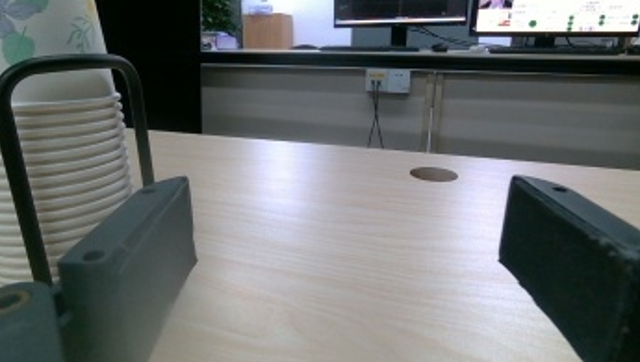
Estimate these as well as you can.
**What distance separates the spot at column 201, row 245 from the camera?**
Estimated at 27.8 cm.

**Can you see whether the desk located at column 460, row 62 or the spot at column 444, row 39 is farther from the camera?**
That would be the spot at column 444, row 39.

